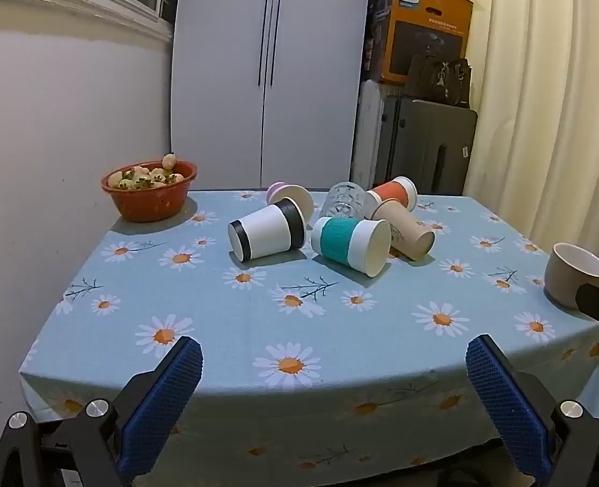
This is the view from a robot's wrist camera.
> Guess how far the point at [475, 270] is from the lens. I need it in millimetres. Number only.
446
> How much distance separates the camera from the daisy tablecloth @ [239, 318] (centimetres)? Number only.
34.4
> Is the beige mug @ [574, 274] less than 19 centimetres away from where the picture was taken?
no
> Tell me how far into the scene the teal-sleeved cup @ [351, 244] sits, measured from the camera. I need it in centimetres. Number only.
40.6
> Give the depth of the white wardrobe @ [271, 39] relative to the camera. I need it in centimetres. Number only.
146.3
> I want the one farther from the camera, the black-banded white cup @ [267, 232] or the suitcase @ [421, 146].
suitcase
